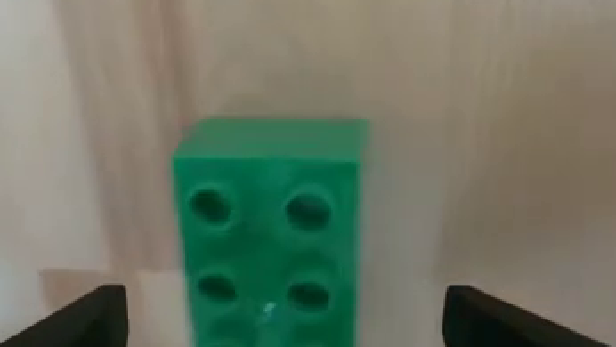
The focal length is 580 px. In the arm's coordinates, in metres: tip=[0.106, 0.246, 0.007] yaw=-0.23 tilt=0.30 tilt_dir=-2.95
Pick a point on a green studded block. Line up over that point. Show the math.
Green studded block: at (271, 301)
Where the gripper would land: (295, 304)
Gap right in the picture: about -0.003 m
Gap up in the picture: about 0.005 m
Picture right, in the arm's axes = (cos(yaw), sin(yaw)) = (cos(-0.23), sin(-0.23)) = (0.974, -0.228)
Picture up, in the arm's axes = (-sin(yaw), cos(yaw)) = (0.228, 0.974)
Move = gap right * picture right + gap up * picture up = -0.003 * (0.974, -0.228) + 0.005 * (0.228, 0.974) = (-0.002, 0.006) m
Target = tip + move = (0.106, 0.246) + (-0.002, 0.006) = (0.104, 0.252) m
Length of the move = sqrt((-0.002)^2 + 0.006^2) = 0.006 m
Lined up to begin with (within 0.02 m)? 0.006 < 0.02, so yes
